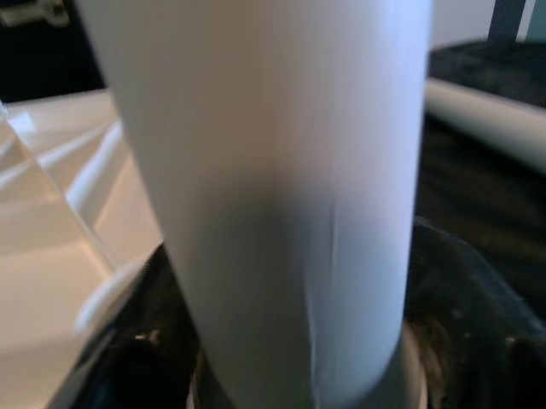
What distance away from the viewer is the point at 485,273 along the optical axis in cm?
6.2

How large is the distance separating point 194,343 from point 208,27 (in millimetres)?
53

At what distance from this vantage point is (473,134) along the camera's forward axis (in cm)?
28.5

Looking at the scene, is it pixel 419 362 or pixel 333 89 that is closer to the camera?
pixel 333 89

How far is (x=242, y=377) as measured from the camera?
6.2 centimetres

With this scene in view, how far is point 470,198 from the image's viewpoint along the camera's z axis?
212 millimetres

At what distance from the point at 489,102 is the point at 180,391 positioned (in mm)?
317

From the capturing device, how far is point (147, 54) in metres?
0.049

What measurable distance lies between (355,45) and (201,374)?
6.2cm

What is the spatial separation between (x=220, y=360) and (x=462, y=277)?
0.047 metres

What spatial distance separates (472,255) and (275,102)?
0.048 meters

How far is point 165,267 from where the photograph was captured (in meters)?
0.064

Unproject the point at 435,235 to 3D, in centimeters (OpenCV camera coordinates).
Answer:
(3.2, 0.8, 6.8)

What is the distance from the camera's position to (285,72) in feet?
0.149

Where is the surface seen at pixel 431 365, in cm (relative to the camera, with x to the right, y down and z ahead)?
(3.0, 3.2, 6.5)

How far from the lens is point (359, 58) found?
45mm

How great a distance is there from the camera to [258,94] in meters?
0.047

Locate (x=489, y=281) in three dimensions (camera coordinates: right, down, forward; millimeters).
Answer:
(38, 15, 60)

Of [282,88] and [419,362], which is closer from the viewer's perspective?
[282,88]
